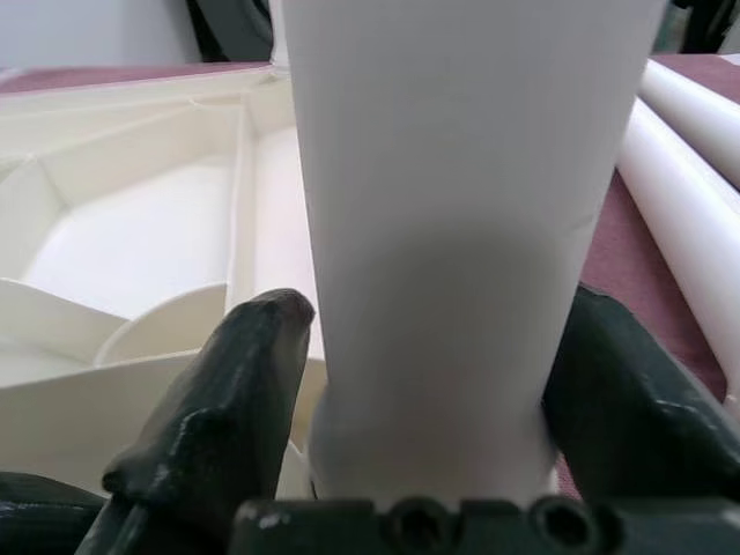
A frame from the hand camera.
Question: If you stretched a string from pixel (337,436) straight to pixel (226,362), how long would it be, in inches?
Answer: 1.0 inches

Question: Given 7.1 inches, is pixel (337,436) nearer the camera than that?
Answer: yes

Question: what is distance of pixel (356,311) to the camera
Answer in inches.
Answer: 2.5 inches

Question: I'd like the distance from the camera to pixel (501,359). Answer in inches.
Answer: 2.5 inches

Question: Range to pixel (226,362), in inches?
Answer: 2.6 inches

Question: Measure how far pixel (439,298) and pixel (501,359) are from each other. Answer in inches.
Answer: 0.5 inches

